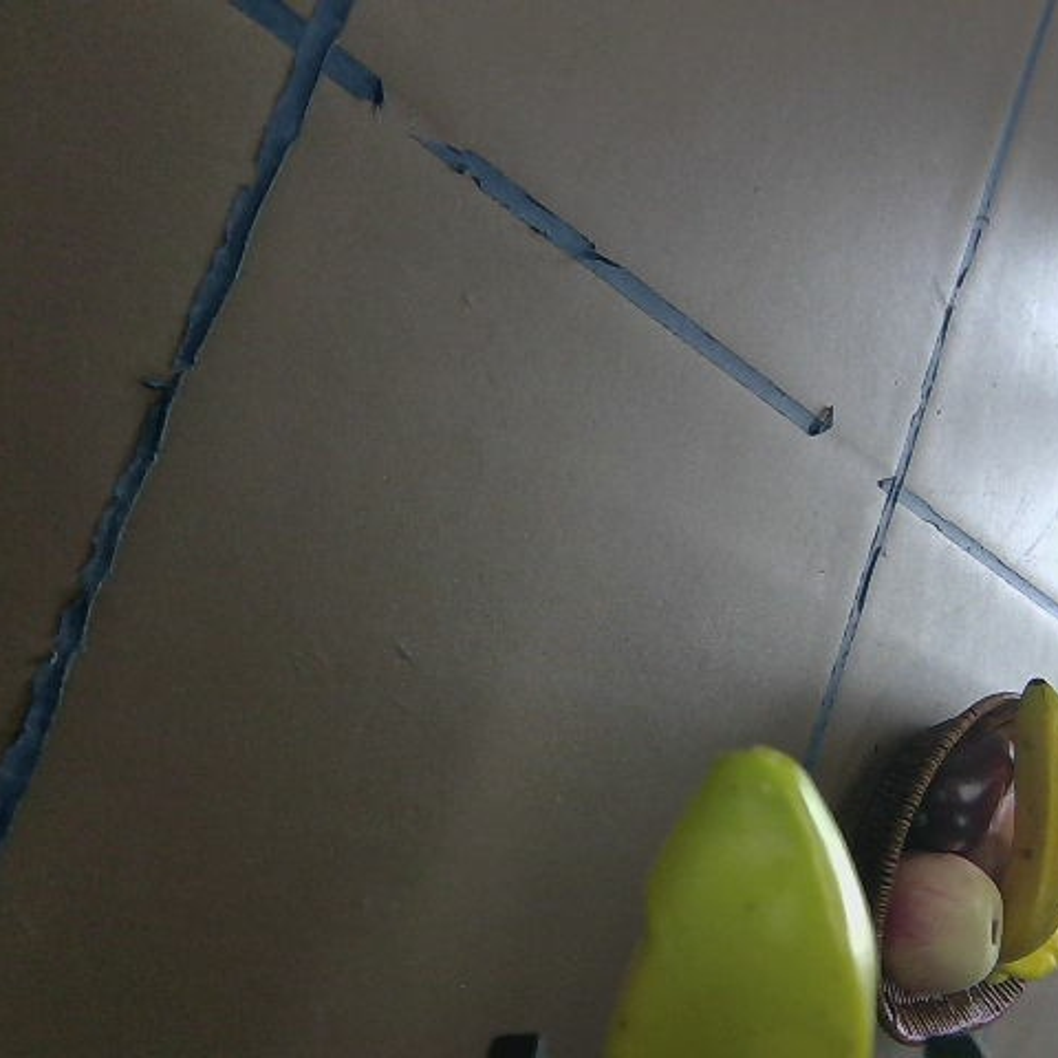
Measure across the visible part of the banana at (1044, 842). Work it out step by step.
True size ≈ 15.6 cm
Edges: (1037, 949), (1056, 691)
Apparent size = sqrt((1056 - 1037)^2 + (949 - 691)^2) = 259 px
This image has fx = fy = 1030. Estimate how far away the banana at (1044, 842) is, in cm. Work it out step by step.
Depth = focal length * true size / apparent size = 1030 * 15.6 / 259 = 62.0 cm
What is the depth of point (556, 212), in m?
0.38
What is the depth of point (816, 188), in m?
0.49
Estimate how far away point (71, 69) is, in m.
0.26
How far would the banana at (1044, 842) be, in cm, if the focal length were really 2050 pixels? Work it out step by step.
Depth = focal length * true size / apparent size = 2050 * 15.6 / 259 = 123.5 cm
